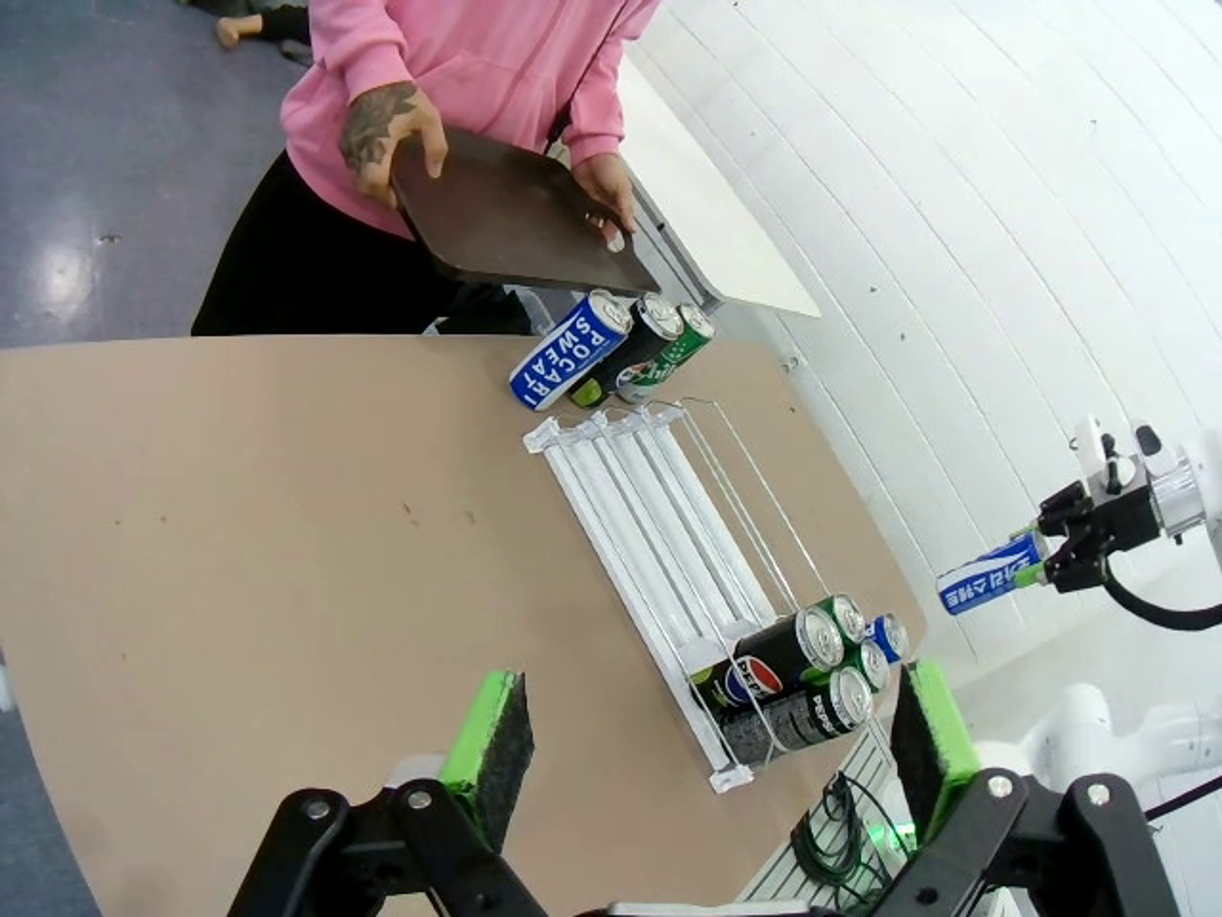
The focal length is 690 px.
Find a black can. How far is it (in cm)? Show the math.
Position in the image: (655, 319)
Edge pixels: (574, 402), (671, 305)
Span in the image = sqrt((671 - 574)^2 + (402 - 305)^2) = 137 px
True span: about 14.3 cm
Distance = focal length * true span / span in the image = 690 * 14.3 / 137 = 72.0 cm
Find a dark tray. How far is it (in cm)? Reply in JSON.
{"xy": [503, 214], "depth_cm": 73.4}
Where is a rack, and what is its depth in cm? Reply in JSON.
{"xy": [701, 553], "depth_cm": 73.8}
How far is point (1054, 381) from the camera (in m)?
1.632
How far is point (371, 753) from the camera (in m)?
0.397
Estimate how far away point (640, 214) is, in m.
1.310
